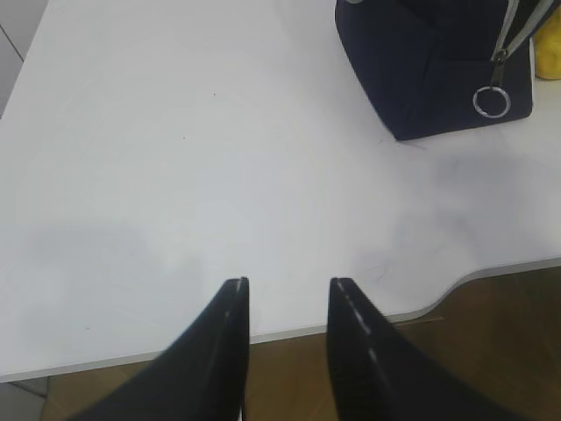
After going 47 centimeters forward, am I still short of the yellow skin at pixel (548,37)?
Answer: no
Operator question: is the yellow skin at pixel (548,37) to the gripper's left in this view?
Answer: no
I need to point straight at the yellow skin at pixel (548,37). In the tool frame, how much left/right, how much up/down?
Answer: right 24.1 centimeters, up 6.9 centimeters
